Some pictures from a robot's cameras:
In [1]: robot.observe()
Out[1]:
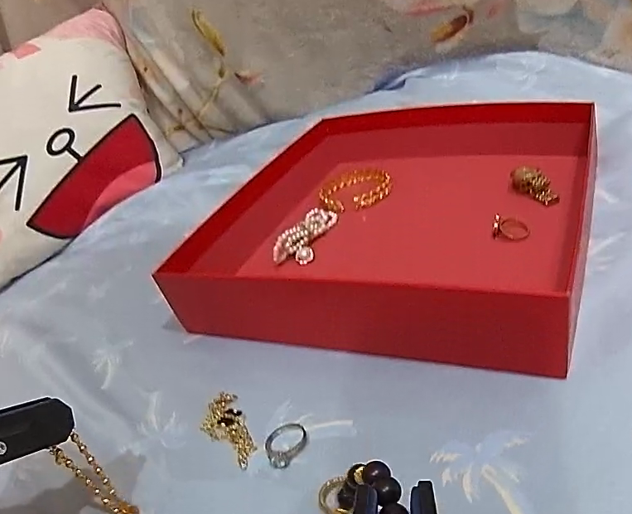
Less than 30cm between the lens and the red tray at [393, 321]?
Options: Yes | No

Yes

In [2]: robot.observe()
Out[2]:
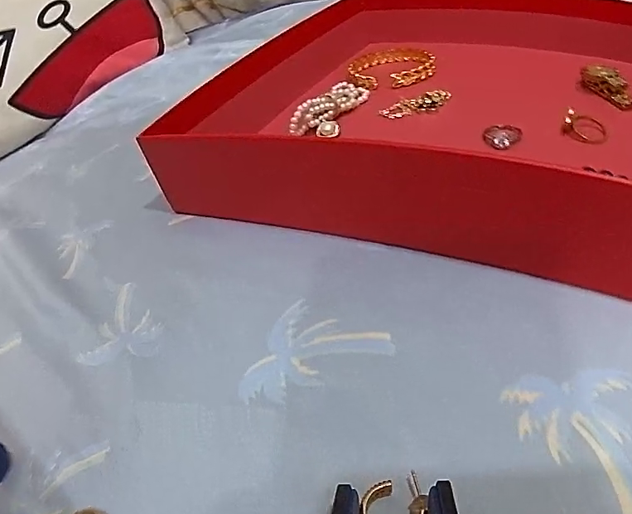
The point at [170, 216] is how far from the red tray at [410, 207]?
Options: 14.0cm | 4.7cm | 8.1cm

14.0cm

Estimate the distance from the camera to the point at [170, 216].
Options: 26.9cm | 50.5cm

26.9cm

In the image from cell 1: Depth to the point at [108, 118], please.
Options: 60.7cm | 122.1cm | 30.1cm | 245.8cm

60.7cm

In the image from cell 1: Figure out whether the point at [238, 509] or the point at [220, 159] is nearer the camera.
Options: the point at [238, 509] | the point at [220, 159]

the point at [238, 509]

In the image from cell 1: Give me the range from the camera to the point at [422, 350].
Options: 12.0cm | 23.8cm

23.8cm

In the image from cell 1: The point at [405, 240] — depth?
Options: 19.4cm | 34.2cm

34.2cm

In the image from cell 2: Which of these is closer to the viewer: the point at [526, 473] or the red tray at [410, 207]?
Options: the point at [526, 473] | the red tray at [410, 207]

the point at [526, 473]

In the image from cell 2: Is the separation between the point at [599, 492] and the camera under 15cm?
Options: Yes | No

Yes

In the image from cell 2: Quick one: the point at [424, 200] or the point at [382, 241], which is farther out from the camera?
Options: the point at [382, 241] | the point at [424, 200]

the point at [382, 241]

